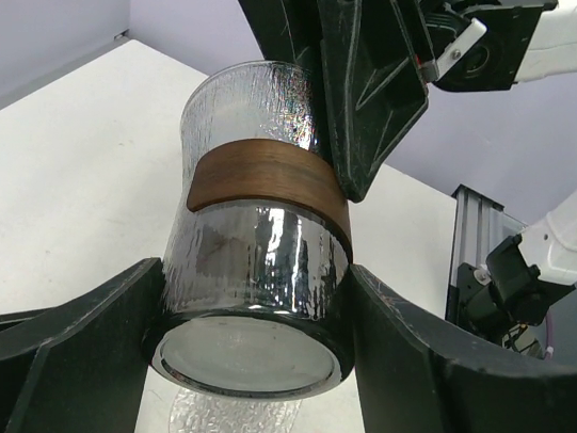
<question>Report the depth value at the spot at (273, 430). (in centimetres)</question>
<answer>41.8 centimetres</answer>
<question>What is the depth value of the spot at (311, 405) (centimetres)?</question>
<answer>44.8 centimetres</answer>
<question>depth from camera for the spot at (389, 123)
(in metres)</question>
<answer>0.193 metres</answer>
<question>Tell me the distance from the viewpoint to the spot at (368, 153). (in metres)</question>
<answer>0.172 metres</answer>
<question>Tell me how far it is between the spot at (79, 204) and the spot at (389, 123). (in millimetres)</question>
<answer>451 millimetres</answer>
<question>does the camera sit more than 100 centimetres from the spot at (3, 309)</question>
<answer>No</answer>
